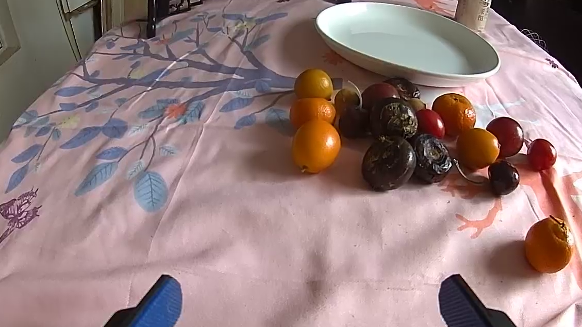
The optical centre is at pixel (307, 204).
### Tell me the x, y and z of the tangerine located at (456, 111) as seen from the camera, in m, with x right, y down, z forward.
0.134, -0.068, 0.261

